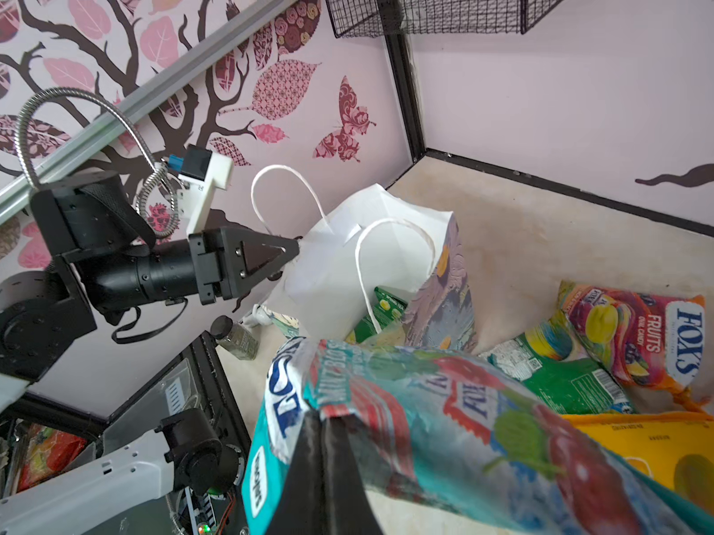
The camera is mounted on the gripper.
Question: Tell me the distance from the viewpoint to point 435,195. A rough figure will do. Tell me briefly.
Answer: About 72 centimeters.

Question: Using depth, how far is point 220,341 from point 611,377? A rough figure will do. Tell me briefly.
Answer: Roughly 58 centimeters.

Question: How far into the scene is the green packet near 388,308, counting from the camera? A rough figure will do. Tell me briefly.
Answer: I'd estimate 48 centimeters.

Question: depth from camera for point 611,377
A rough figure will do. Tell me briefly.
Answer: Its depth is about 39 centimeters.

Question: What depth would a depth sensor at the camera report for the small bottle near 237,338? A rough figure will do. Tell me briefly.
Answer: Estimated at 57 centimeters.

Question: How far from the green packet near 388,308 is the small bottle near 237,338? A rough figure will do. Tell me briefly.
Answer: It's about 30 centimeters.

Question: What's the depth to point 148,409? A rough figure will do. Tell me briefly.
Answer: About 62 centimeters from the camera.

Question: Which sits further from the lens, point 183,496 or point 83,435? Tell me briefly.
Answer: That's point 83,435.

